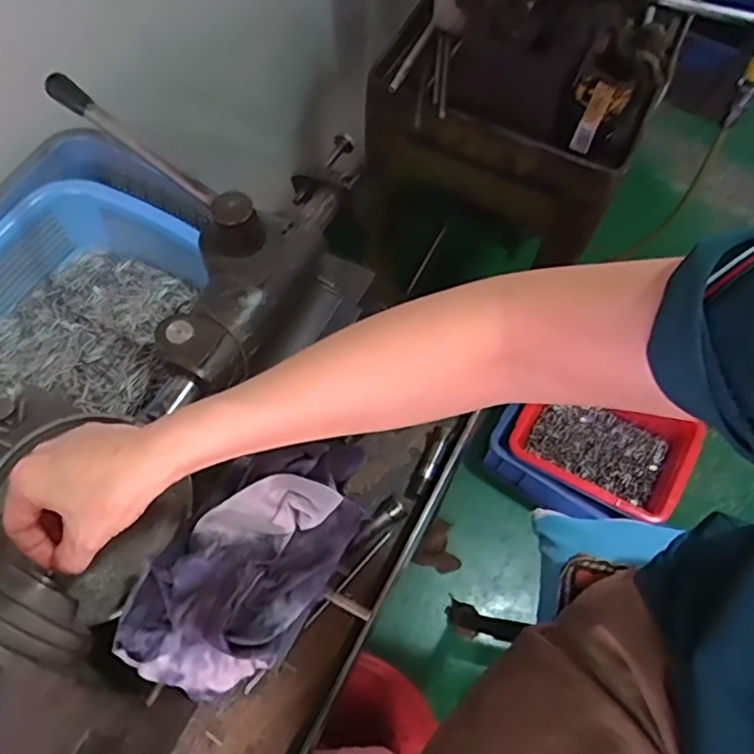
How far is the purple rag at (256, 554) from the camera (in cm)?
39.3
